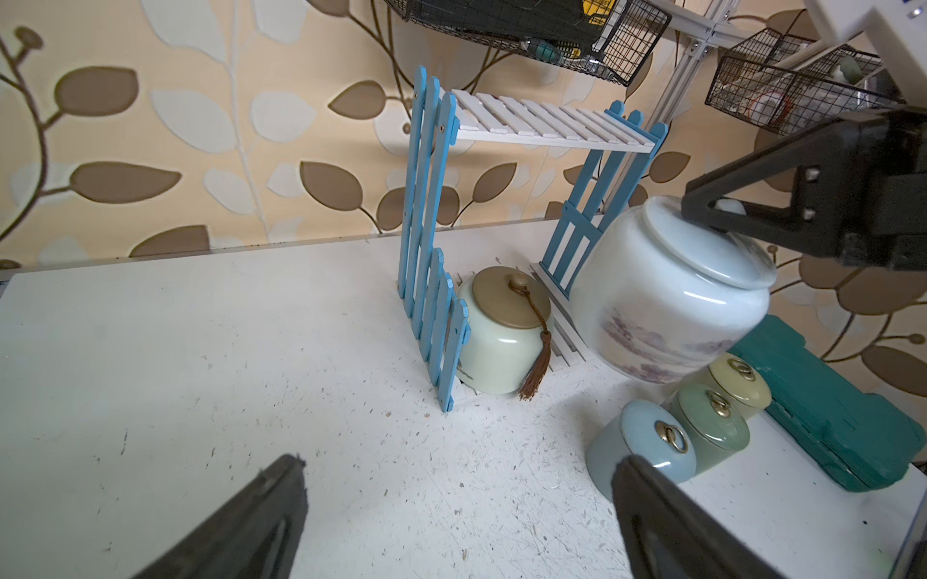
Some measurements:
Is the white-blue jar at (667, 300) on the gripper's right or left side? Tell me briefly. Right!
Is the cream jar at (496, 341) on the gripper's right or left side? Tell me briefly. Right!
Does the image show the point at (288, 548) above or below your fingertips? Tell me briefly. In the image, the point at (288, 548) is below the fingertips.
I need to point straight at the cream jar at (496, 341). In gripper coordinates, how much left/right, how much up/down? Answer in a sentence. Aligning the claw with the cream jar at (496, 341) in the end effector's frame takes 0.037 m to the right and 0.120 m down.
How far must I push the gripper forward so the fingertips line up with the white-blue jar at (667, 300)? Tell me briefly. Around 0.138 m to go.
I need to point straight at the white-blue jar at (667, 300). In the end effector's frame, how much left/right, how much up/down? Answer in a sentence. It's 0.145 m to the right and 0.023 m down.
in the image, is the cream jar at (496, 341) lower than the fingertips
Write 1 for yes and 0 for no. 0.
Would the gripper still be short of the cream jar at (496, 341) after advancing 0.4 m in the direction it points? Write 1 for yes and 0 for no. 0
